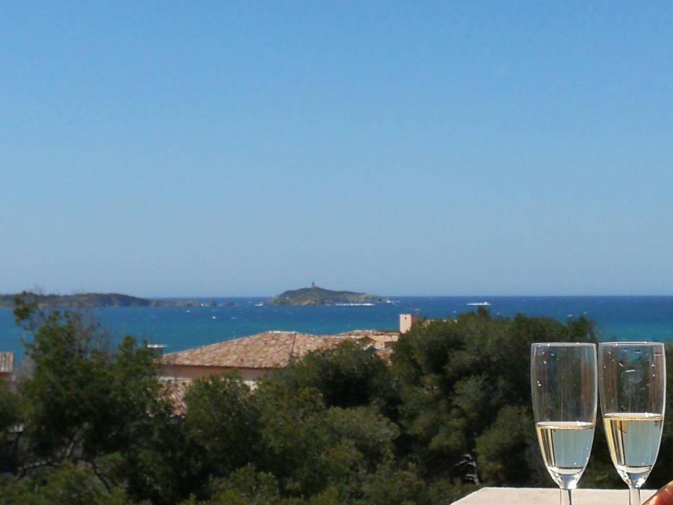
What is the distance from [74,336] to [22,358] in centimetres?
1269

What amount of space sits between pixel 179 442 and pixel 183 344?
2198 inches

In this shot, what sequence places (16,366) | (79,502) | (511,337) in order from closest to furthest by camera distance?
(79,502) < (511,337) < (16,366)

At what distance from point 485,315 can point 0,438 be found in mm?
10493

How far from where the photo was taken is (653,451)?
1.34 m

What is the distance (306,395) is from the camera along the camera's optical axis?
12.9 meters

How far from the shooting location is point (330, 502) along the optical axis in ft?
29.9

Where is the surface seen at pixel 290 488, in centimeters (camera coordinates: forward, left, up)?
(1021, 55, -283)

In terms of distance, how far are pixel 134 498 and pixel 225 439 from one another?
1283 mm

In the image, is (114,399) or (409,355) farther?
(409,355)

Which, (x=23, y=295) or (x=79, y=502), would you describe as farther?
(x=23, y=295)

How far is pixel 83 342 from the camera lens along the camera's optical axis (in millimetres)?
12359

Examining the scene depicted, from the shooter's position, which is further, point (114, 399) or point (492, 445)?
point (492, 445)

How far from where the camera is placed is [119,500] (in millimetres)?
8891

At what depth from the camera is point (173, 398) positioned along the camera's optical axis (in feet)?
39.7

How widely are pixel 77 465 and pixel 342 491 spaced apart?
3266 millimetres

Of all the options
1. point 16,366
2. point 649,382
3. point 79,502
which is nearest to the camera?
point 649,382

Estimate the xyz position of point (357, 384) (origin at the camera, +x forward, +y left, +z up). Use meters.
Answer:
(16.81, -0.42, -2.61)

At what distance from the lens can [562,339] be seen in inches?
660

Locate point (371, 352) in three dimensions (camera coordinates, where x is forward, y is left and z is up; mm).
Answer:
(16984, -687, -1995)

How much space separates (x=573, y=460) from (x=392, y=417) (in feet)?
51.2

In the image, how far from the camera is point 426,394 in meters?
16.3

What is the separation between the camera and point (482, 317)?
57.9 ft
